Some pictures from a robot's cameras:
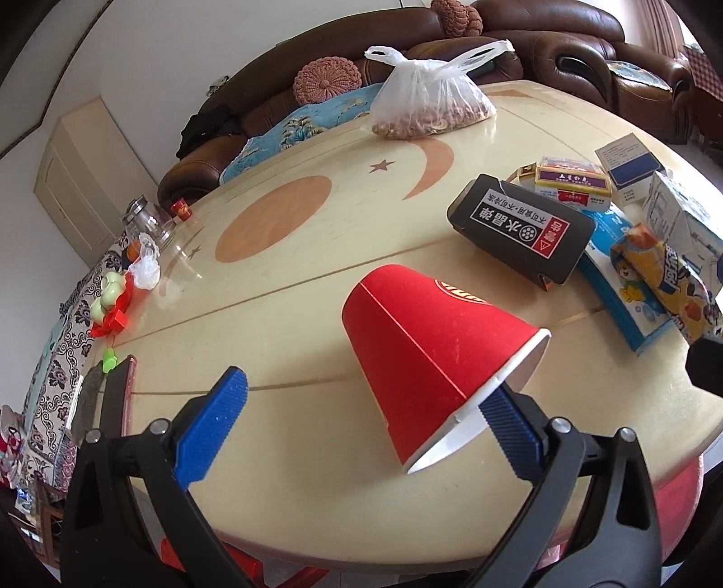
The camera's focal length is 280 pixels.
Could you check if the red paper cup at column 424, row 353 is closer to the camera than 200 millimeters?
Yes
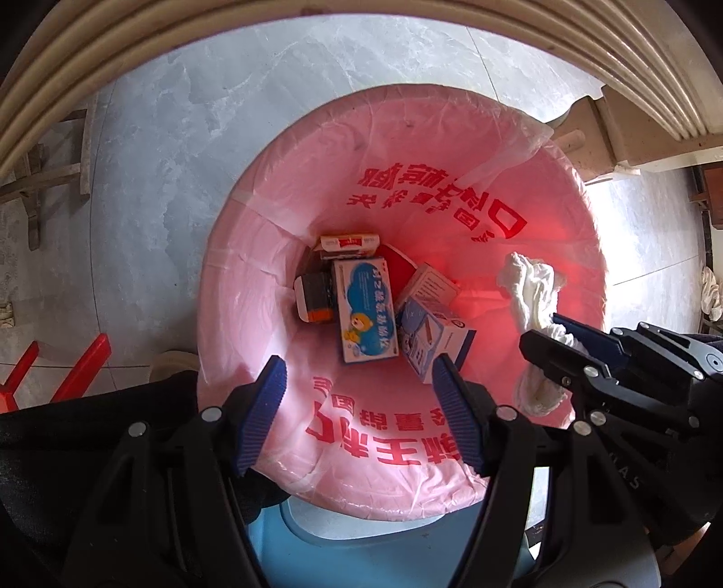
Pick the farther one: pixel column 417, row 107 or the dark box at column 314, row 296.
The dark box at column 314, row 296
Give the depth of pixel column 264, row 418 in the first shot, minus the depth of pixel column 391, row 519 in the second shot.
46 millimeters
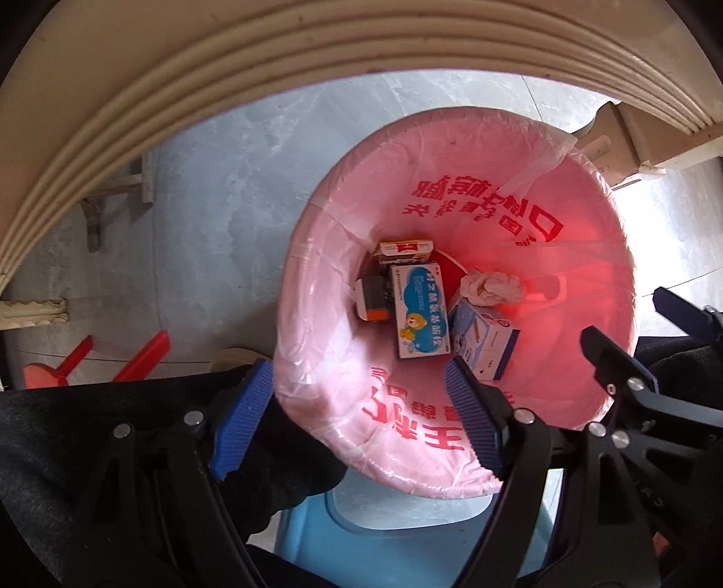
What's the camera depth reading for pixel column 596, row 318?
Approximately 171 millimeters
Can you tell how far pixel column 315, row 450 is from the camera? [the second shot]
Approximately 146 millimeters
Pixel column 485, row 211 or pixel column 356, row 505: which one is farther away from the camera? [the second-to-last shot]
Pixel column 485, row 211
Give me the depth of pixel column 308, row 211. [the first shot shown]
Approximately 342 millimeters
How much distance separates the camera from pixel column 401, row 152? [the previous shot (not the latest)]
Approximately 168 millimeters
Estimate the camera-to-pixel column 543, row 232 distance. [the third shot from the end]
Approximately 137 millimeters
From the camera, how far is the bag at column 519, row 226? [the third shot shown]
Approximately 242 millimeters
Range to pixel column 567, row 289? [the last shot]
Approximately 210 millimeters
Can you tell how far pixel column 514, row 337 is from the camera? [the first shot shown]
Approximately 89 millimeters
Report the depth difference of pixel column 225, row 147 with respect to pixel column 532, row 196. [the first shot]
Approximately 1100 millimeters
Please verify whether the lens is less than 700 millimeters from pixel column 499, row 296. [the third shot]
Yes
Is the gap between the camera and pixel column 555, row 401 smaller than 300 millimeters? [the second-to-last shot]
Yes
